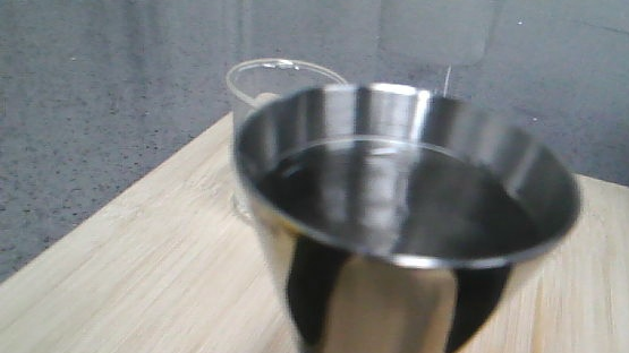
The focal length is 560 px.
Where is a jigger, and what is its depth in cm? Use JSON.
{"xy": [404, 207], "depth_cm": 9.6}
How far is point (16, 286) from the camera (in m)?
0.202
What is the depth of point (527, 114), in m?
0.442
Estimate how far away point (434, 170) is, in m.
0.101
